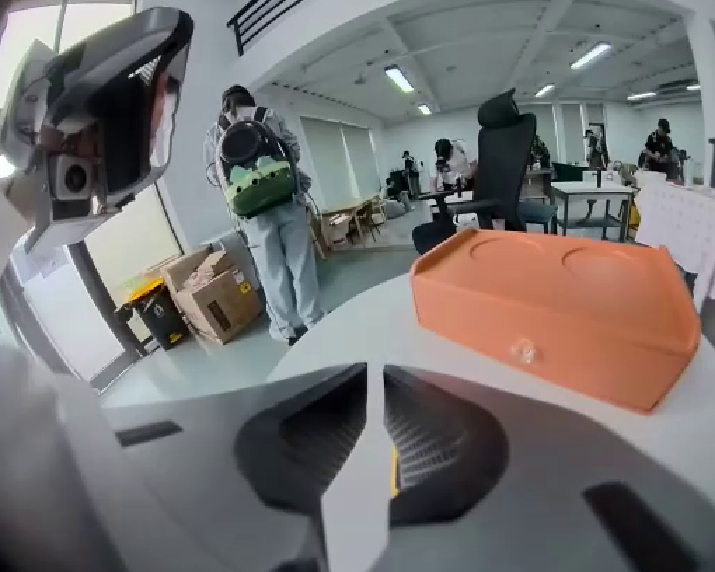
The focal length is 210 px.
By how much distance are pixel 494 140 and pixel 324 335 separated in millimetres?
1262

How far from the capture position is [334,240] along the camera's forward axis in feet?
12.250

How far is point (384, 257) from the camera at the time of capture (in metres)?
2.633

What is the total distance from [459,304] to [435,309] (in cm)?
3.4

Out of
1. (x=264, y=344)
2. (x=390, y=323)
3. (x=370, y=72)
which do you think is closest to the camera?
(x=390, y=323)

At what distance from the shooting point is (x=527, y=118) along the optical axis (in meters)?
0.562

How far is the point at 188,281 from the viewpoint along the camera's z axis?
1.600m

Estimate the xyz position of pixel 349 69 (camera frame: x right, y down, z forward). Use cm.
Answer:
(-21.5, -319.1, 224.4)

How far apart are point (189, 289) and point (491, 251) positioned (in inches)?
77.06

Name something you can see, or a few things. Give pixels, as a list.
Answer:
- knife (394, 468)

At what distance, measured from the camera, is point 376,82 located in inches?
107.47

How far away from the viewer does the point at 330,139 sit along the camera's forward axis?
12.352 ft

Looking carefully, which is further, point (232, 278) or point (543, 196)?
point (543, 196)

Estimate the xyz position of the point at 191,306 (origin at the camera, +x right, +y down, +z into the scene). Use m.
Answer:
(-1.370, 0.190, 1.548)

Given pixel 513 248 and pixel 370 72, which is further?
pixel 370 72

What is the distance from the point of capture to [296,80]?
2.298 meters

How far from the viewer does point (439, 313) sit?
0.209m

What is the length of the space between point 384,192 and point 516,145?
4.524 meters
